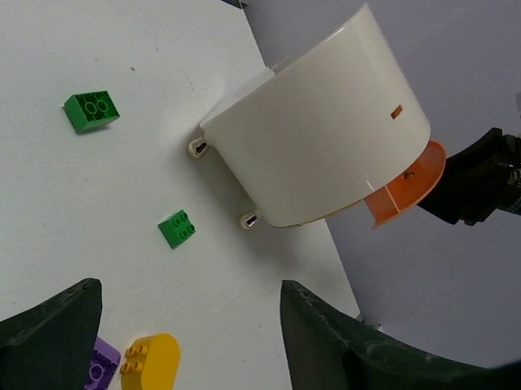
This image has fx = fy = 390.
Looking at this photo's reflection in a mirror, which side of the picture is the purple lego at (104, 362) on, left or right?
right

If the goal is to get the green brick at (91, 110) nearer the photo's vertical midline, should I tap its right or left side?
left

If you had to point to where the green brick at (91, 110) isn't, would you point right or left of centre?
right

